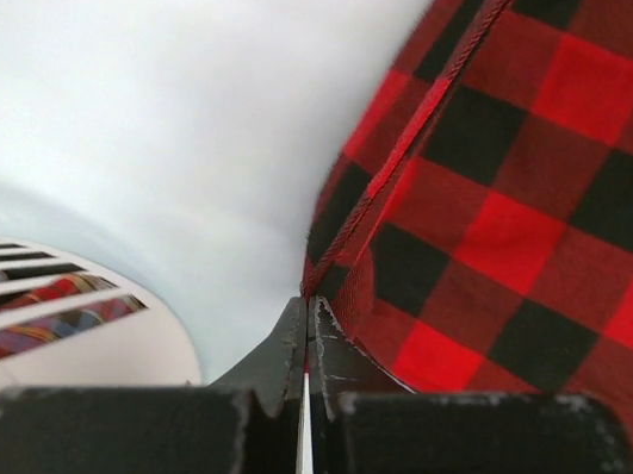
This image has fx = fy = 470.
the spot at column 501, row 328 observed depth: 9.1 in
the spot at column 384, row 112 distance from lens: 9.4 in
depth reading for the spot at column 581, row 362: 8.8 in
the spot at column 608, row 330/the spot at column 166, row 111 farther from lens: the spot at column 166, row 111
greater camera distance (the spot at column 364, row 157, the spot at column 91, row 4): the spot at column 91, row 4
